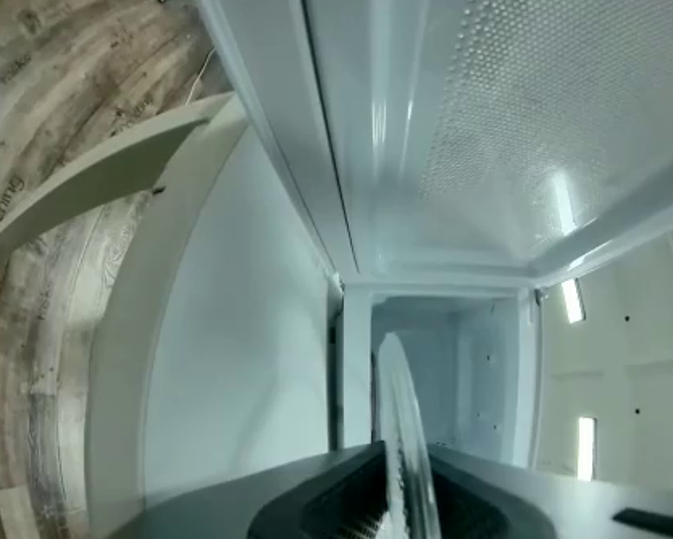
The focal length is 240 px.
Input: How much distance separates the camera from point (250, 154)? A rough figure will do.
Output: 11 centimetres
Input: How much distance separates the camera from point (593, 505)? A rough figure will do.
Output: 2 centimetres
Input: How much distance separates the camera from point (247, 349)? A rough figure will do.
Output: 12 centimetres
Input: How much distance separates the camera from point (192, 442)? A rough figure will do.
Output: 8 centimetres
